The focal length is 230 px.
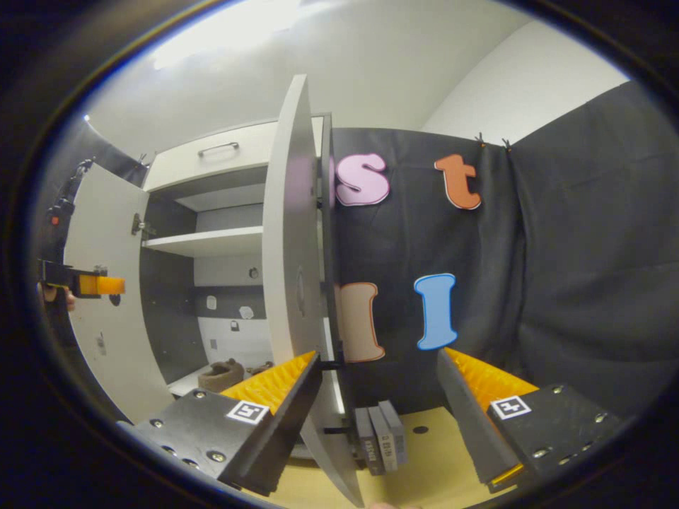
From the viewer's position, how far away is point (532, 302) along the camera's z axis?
0.615 metres

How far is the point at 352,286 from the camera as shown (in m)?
0.750

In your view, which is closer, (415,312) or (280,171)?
(280,171)

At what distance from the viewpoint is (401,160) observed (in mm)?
794

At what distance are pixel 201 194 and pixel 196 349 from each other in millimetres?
553

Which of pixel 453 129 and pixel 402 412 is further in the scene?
pixel 453 129

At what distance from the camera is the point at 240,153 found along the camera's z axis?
44.5 centimetres

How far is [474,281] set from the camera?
718mm

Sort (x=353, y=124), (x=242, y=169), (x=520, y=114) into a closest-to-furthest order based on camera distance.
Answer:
1. (x=242, y=169)
2. (x=520, y=114)
3. (x=353, y=124)

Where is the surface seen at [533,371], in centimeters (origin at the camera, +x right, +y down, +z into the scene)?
(72.1, 52.2, 51.5)

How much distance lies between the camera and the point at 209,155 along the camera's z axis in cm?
44.7

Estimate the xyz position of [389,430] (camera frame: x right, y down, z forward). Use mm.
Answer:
(95, 485, 381)

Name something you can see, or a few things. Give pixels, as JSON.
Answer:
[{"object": "wooden floor", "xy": [432, 459]}]

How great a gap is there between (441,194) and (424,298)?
1.459 feet

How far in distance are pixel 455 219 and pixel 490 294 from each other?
34.9 cm

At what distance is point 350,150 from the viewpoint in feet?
2.662

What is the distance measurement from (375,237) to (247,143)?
0.524m

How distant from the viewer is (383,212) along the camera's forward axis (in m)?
0.768
